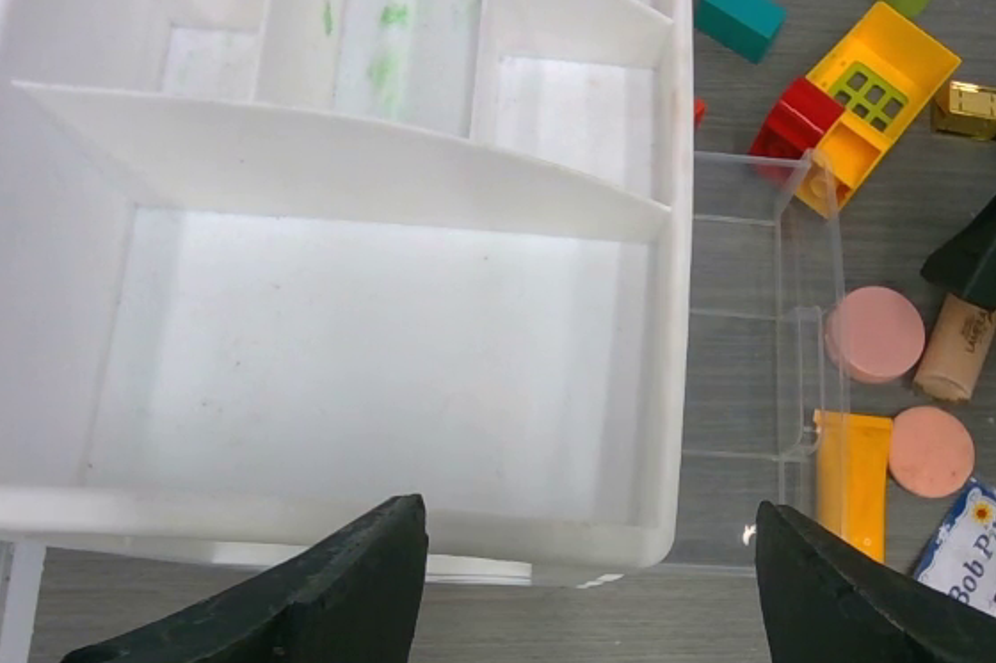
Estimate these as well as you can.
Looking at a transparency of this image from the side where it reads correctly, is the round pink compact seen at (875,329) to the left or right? Right.
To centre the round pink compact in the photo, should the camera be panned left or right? Right.
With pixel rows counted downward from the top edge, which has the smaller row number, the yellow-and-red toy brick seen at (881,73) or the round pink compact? The yellow-and-red toy brick.
